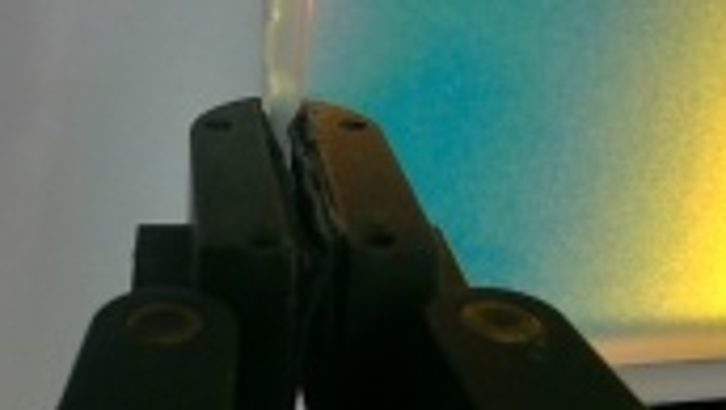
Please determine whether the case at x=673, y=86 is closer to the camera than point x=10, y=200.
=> Yes.
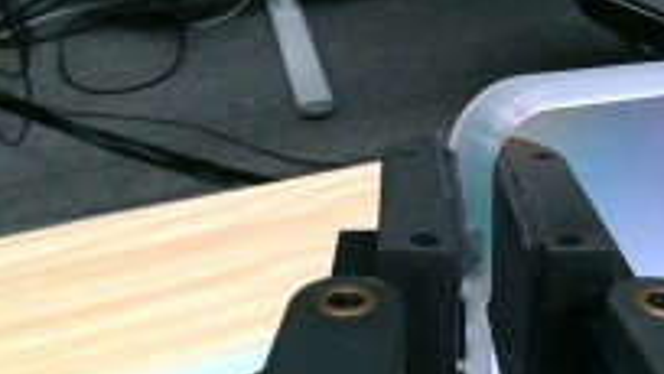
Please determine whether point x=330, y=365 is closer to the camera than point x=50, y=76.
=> Yes.
